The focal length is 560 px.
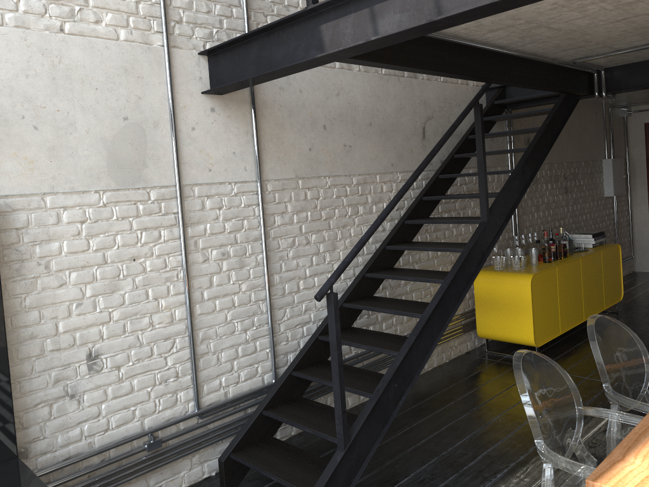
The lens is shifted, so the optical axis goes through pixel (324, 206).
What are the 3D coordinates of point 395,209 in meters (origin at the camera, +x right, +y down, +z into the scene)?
(0.58, 0.02, 4.57)

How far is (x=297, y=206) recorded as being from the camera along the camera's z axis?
12.6 feet

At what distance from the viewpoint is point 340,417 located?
277 cm

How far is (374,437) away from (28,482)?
1.61 m

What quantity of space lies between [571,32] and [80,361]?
3.34 metres

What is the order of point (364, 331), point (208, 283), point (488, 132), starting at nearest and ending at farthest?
point (208, 283) < point (364, 331) < point (488, 132)

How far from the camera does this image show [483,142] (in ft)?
12.3

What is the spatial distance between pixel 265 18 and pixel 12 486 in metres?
2.90

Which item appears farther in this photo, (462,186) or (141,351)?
(462,186)

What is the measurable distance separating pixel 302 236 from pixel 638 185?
21.9 ft

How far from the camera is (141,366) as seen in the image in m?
3.03

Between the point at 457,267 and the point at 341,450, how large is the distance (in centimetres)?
134

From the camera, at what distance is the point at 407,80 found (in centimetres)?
471

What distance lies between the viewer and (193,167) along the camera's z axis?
3273mm

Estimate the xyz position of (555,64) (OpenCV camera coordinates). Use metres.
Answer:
(1.78, -1.09, 4.32)

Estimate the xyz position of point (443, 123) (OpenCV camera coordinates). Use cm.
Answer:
(108, -76, 507)

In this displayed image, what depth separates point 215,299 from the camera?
3.37 m

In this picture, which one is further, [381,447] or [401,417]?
[401,417]

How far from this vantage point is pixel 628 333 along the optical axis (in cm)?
270

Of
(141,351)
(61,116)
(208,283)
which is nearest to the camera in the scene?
(61,116)

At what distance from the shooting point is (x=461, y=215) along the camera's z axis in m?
5.24

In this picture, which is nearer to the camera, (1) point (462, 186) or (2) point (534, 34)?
(2) point (534, 34)

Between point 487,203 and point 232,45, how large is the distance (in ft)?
6.35
